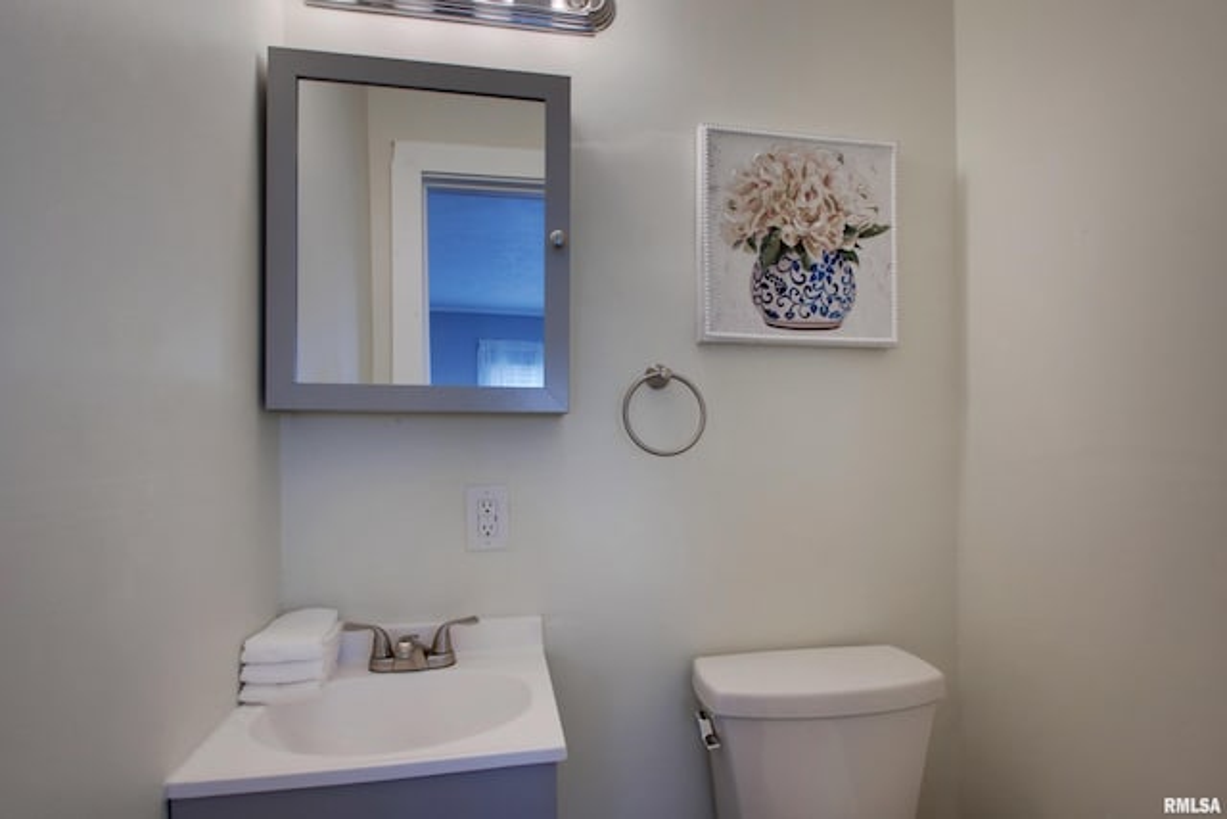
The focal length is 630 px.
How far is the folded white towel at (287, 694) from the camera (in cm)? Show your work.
Edge pixels: (237, 695), (319, 691)
True size: about 13.0 cm
Size in pixels = sqrt((319 - 237)^2 + (695 - 691)^2) = 82 px
Depth = focal length * true size / size in pixels = 630 * 13.0 / 82 = 99.9 cm
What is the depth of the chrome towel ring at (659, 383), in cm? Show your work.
Edge pixels: (658, 363), (658, 457)
True size: about 19.1 cm
Size in pixels = 457 - 363 = 94 px
Depth = focal length * true size / size in pixels = 630 * 19.1 / 94 = 128.0 cm
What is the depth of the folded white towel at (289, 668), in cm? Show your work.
Edge pixels: (240, 681), (339, 652)
True size: about 16.4 cm
Size in pixels = sqrt((339 - 240)^2 + (681 - 652)^2) = 103 px
Depth = focal length * true size / size in pixels = 630 * 16.4 / 103 = 100.3 cm
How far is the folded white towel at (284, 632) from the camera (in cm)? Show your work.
Edge pixels: (246, 639), (337, 633)
True size: about 14.8 cm
Size in pixels = sqrt((337 - 246)^2 + (639 - 633)^2) = 91 px
Depth = focal length * true size / size in pixels = 630 * 14.8 / 91 = 102.5 cm
